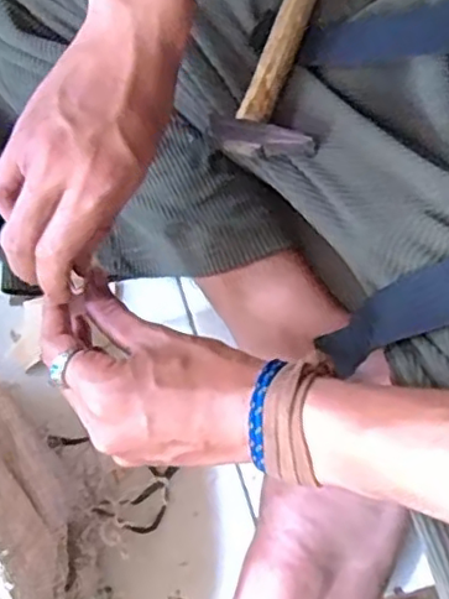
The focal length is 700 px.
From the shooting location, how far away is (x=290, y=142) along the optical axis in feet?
1.375

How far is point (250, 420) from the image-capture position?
13.60 inches

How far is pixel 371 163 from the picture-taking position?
41.1cm

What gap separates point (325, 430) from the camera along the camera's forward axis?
0.327 meters

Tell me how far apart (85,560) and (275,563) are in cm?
11.5

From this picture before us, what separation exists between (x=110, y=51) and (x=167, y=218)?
15.8 cm

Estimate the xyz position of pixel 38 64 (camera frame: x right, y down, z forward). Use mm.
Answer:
(-129, -163, 465)

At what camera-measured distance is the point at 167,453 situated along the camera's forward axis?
361 millimetres

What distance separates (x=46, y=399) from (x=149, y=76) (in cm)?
24.9

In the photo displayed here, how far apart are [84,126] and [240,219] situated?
0.169 metres

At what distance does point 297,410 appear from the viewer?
335mm

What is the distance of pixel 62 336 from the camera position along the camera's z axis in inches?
14.50

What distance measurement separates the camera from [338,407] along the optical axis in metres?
0.325

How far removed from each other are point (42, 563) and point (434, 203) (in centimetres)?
28.5

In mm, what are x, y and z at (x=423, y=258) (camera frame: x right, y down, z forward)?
(103, -23, 384)

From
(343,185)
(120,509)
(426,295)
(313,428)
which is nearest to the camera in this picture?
(313,428)

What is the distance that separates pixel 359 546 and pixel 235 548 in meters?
0.083

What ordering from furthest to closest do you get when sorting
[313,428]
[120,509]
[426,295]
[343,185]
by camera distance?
[120,509] > [343,185] > [426,295] > [313,428]

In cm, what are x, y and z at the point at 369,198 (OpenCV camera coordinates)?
(8.1, -5.8, 40.9)

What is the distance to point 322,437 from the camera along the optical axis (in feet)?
1.080

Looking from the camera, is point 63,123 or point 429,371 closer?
point 63,123

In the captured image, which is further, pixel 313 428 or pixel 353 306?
pixel 353 306

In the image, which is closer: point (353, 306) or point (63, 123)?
point (63, 123)
